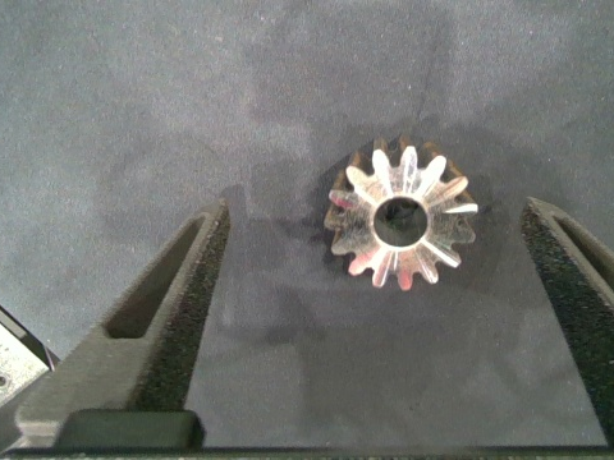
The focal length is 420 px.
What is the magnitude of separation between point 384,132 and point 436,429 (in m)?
0.13

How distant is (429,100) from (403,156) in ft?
0.08

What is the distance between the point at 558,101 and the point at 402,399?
0.406 ft

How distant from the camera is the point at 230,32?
127 mm

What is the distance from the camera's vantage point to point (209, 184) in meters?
0.15

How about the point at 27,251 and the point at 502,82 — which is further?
the point at 27,251

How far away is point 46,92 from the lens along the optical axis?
0.14 m

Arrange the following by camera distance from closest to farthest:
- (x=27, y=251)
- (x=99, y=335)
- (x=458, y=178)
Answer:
(x=99, y=335) < (x=458, y=178) < (x=27, y=251)

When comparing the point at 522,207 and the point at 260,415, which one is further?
the point at 260,415

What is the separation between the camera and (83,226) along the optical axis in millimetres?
160

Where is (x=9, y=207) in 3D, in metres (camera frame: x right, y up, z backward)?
(-0.110, 0.008, -0.162)

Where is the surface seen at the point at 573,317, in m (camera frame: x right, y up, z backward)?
(0.062, -0.020, -0.091)

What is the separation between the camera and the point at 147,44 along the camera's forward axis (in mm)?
132

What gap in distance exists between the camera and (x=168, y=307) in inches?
3.39

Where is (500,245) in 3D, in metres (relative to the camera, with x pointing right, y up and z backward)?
(0.066, -0.005, -0.137)

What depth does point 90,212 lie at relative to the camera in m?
0.16

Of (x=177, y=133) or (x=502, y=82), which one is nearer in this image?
(x=502, y=82)

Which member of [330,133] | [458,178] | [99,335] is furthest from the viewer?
[330,133]

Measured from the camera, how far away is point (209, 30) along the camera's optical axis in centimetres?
12.7

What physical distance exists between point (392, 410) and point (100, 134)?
0.15m

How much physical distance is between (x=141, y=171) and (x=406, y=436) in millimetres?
150

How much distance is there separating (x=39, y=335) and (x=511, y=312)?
0.19 meters

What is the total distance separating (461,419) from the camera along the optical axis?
167 mm
